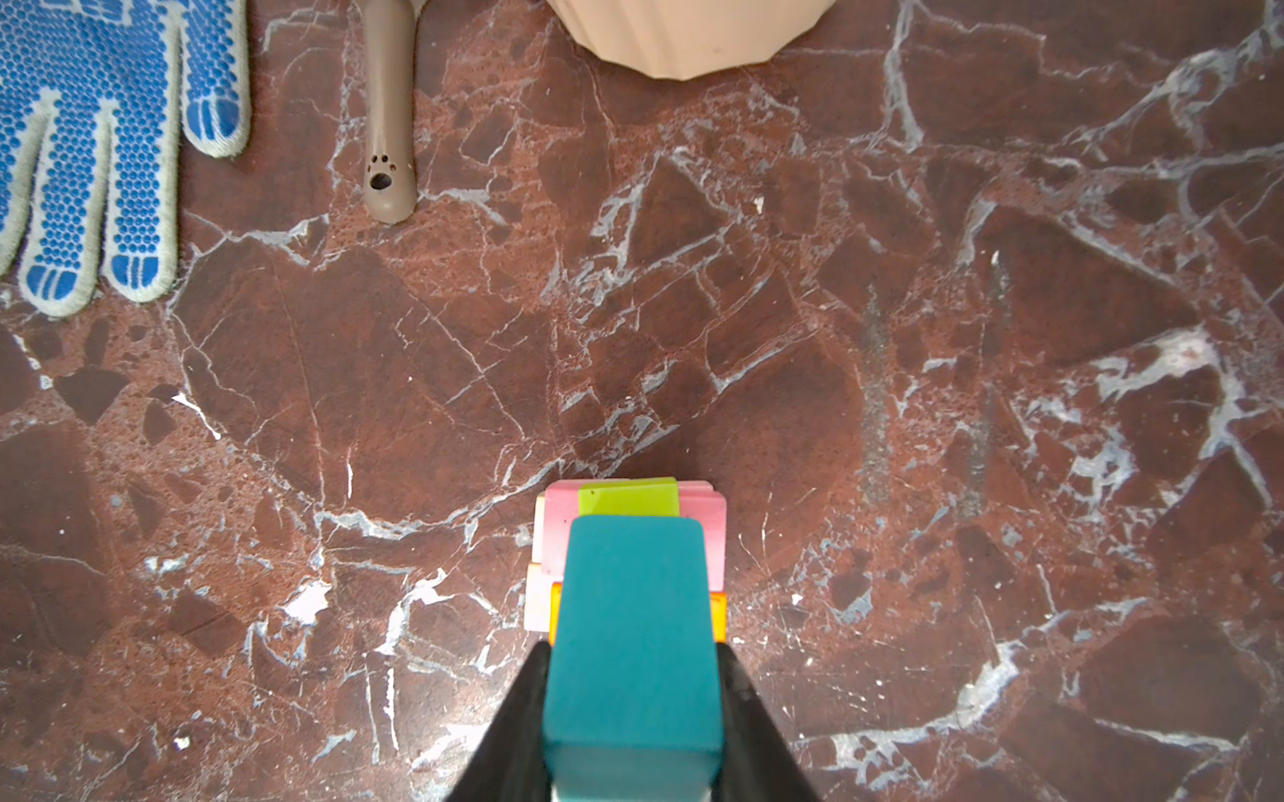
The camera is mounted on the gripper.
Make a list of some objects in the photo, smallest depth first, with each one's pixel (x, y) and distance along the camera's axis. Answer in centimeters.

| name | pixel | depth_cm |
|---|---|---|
| sticky note pad | [659, 497] | 13.4 |
| sticky note pad | [698, 500] | 14.9 |
| beige bowl | [677, 39] | 16.6 |
| sticky note pad | [538, 613] | 17.8 |
| brown plastic handle utensil | [390, 184] | 19.0 |

